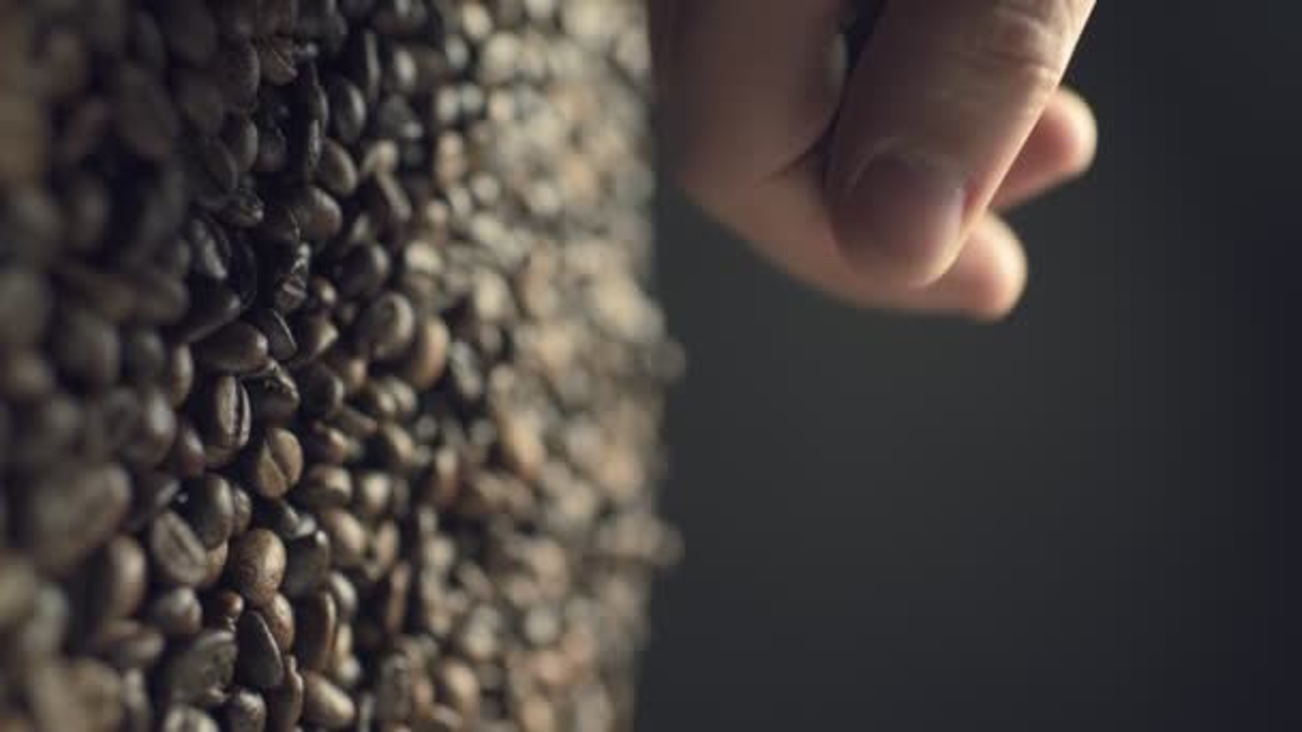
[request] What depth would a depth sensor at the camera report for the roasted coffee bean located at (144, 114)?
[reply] Depth: 21.6 cm.
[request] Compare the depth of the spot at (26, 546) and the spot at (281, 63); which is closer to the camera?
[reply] Looks like the spot at (26, 546).
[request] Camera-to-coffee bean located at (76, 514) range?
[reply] About 20.8 cm from the camera.
